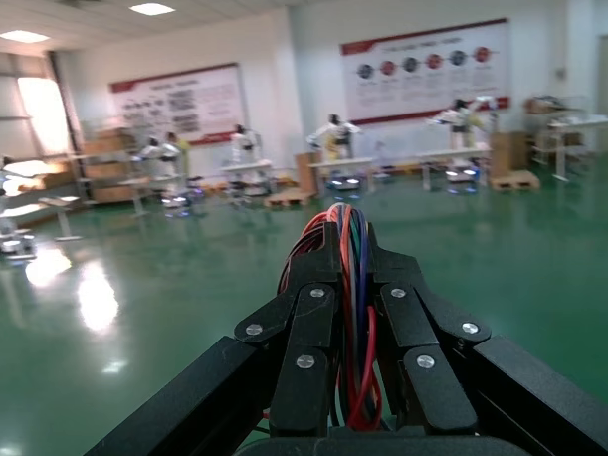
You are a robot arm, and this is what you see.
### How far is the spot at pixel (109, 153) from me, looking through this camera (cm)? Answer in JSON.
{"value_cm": 880.0}

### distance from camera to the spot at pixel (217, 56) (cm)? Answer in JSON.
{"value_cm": 837.8}

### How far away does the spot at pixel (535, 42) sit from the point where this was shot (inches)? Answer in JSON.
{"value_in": 274.2}

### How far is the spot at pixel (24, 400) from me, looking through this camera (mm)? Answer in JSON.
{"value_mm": 2731}

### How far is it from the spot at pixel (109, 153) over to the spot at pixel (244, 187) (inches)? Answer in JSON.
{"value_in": 111.1}

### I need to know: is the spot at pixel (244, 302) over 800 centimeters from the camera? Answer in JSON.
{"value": false}

